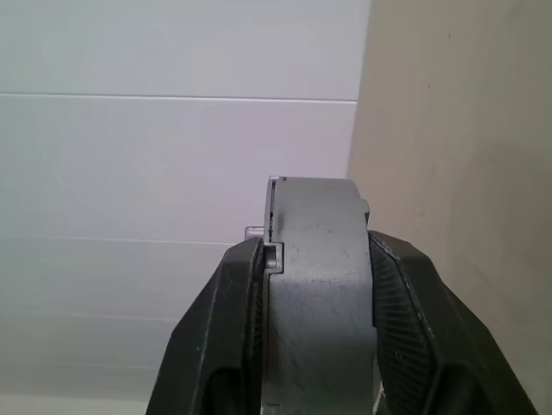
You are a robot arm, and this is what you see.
Need depth of pixel <377, 307> from the camera.
a: 8 centimeters
b: 29 centimeters
c: 4 centimeters
d: 15 centimeters
a
What is the distance between the camera and pixel <352, 273>?
a: 8 centimeters
b: 4 centimeters
a
Estimate how far from the lens pixel <364, 348> is.
a: 4 centimeters
b: 2 centimeters
c: 8 centimeters
c
